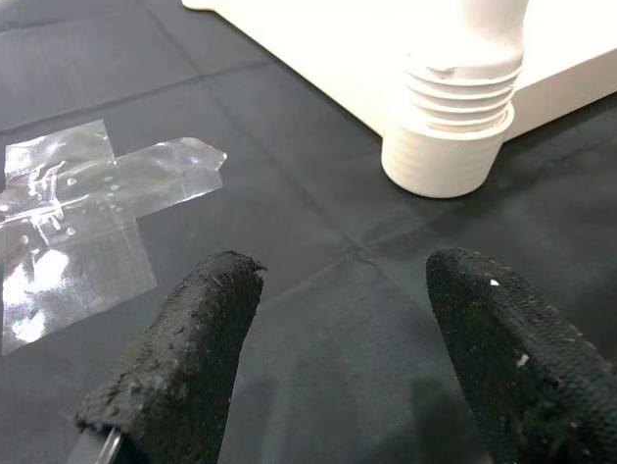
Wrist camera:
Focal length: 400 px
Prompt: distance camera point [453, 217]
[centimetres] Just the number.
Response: 19.4

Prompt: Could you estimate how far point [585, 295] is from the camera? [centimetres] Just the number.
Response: 16.4

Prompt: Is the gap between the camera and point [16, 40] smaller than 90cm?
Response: yes

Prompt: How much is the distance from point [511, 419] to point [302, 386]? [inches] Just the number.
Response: 3.4

